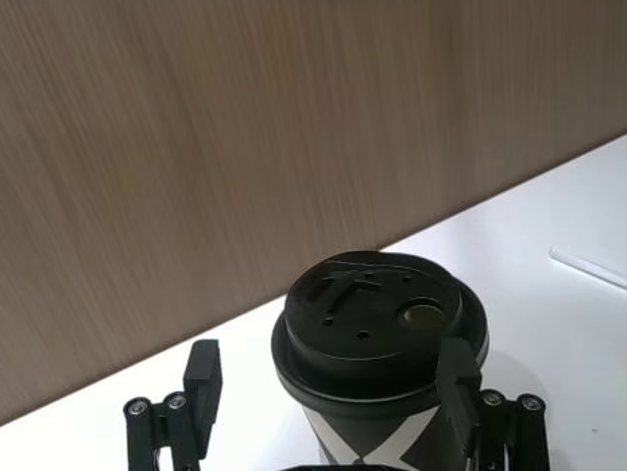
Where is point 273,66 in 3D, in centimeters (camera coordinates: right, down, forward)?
(-2.7, -11.3, 35.8)

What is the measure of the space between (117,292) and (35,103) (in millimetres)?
133

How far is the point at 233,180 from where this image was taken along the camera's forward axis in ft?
1.229

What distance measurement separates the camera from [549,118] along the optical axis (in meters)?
0.498

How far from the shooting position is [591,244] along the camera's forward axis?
399mm

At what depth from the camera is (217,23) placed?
33.1 centimetres

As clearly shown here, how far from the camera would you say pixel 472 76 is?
1.438 feet

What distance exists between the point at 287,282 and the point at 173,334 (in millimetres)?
97

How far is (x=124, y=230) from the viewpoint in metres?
0.351

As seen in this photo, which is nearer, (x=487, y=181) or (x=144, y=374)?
(x=144, y=374)

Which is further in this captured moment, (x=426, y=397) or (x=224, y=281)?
(x=224, y=281)

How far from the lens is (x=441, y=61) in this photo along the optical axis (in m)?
0.418

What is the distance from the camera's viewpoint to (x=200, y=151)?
1.167 feet

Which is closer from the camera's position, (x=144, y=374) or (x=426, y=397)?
(x=426, y=397)

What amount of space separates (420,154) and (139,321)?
0.257m

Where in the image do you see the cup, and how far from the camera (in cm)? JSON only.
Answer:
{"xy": [372, 317], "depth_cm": 20.7}

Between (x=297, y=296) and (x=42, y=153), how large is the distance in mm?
192

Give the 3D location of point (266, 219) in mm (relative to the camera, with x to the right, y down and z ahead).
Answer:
(-35, -12, 398)
